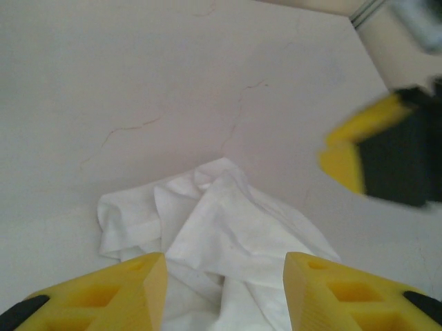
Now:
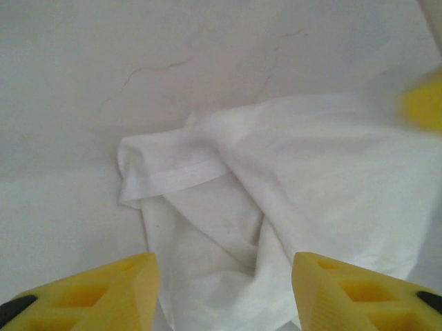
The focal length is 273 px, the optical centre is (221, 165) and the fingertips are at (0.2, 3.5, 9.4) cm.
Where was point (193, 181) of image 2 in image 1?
[166, 231]
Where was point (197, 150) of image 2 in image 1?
[169, 203]
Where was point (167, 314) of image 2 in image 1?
out of view
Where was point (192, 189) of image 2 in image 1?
[165, 239]
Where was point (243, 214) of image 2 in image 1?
[210, 258]
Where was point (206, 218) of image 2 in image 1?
[177, 265]
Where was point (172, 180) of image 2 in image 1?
[147, 231]
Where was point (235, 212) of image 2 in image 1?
[203, 258]
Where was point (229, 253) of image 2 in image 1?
[199, 294]
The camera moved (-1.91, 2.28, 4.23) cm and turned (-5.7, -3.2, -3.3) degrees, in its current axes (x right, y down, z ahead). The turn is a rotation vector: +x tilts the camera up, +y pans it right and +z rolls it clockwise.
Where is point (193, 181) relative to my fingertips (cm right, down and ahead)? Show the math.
Same point in image 1: (166, 231)
Lens distortion: small
Without the rotation = (166, 231) rotated by (5.7, 3.2, 3.3) degrees = (180, 200)
Shift in y = 200 - 181 = 19 px
Pixels from centre = 200 - 165 = 35 px
Depth = (focal length * move down - pixels from centre * move ahead) / shift = (273 * 2.28 - 35 * 4.23) / 19 = (622.44 - 148.05) / 19 = 474.39 / 19 = 25.0 cm
Right of the camera = (x - centre x) * depth / focal length = (193 - 221) * 25.0 / 273 = -2.6 cm
Down from the camera = (y - centre y) * depth / focal length = (181 - 165) * 25.0 / 273 = 1.5 cm
From the fingertips = (right, down, depth) - fingertips = (-2.6, 1.5, 25.0) - (0.2, 3.5, 9.4) = (-2.8, -2.0, 15.6) cm
Is that point where the fingertips would close? no
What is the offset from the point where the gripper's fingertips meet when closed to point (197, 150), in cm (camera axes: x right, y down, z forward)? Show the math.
Same point in image 1: (169, 203)
Lens distortion: small
Without the rotation = (169, 203) rotated by (5.7, 3.2, 3.3) degrees = (184, 173)
Shift in y = 173 - 150 = 23 px
Pixels from centre = 173 - 165 = 8 px
Depth = (focal length * move down - pixels from centre * move ahead) / shift = (273 * 2.28 - 8 * 4.23) / 23 = (622.44 - 33.84) / 23 = 588.6 / 23 = 25.6 cm
Right of the camera = (x - centre x) * depth / focal length = (197 - 221) * 25.6 / 273 = -2.3 cm
Down from the camera = (y - centre y) * depth / focal length = (150 - 165) * 25.6 / 273 = -1.4 cm
From the fingertips = (right, down, depth) - fingertips = (-2.3, -1.4, 25.6) - (0.2, 3.5, 9.4) = (-2.5, -4.9, 16.2) cm
Is that point where the fingertips would close? no
